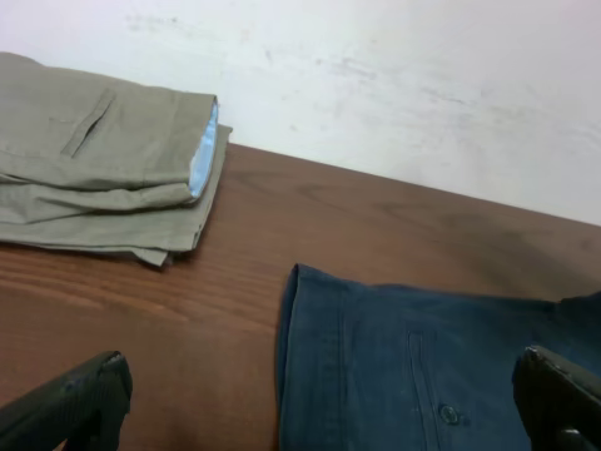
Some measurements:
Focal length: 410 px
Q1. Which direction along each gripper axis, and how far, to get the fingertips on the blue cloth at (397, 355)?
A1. 61 mm to the right, 169 mm down, 182 mm forward

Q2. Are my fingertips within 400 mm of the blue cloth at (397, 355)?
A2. yes

